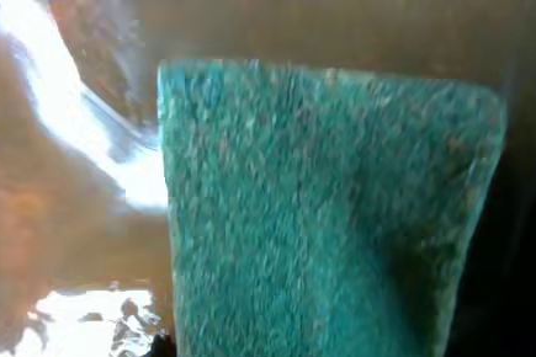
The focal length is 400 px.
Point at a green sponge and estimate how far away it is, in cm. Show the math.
Location: (316, 246)
Opposite edges: (173, 251), (467, 251)
Size in the image = 467 − 173 = 294 px
True size ≈ 5.2 cm
Distance from the camera = focal length × true size / size in the image = 400 × 5.2 / 294 = 7.1 cm
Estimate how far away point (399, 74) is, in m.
0.082
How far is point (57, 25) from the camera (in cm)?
8.0
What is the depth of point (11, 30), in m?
0.079
